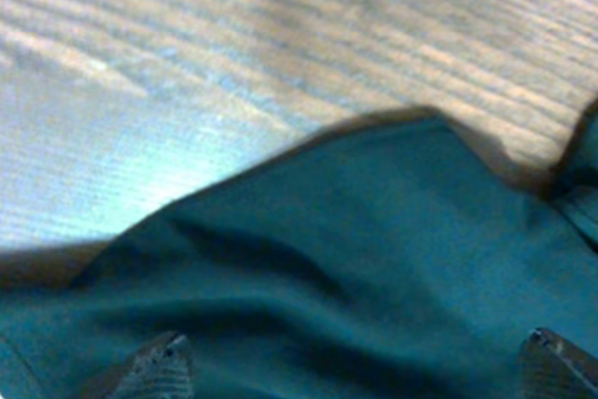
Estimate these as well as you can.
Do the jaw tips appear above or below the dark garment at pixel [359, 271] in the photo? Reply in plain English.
The jaw tips appear below the dark garment at pixel [359, 271] in the photo.
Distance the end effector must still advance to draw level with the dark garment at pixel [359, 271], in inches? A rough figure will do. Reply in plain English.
Only counting the approach direction, the dark garment at pixel [359, 271] is forward of the fingertip plane by 6 in.
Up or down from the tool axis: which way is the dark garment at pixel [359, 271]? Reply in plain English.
In the tool frame, the vertical direction toward the dark garment at pixel [359, 271] is down.
